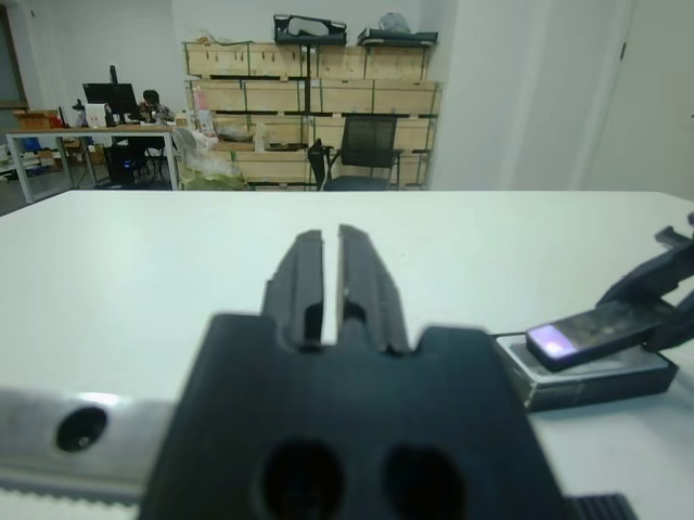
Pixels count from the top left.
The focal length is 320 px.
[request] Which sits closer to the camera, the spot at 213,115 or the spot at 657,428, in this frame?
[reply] I'd say the spot at 657,428.
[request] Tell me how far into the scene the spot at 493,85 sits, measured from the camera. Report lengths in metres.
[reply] 2.17 metres, roughly.
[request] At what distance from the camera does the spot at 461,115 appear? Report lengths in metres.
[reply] It's 2.26 metres away.
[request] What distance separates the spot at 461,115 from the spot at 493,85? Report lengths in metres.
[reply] It's about 0.27 metres.
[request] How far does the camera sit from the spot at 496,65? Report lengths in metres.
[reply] Roughly 2.12 metres.
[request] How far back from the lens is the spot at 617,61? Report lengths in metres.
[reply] 2.05 metres from the camera.
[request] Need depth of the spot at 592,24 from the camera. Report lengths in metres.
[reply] The spot at 592,24 sits about 1.98 metres away.
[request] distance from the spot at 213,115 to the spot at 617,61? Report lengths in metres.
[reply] ~2.88 metres
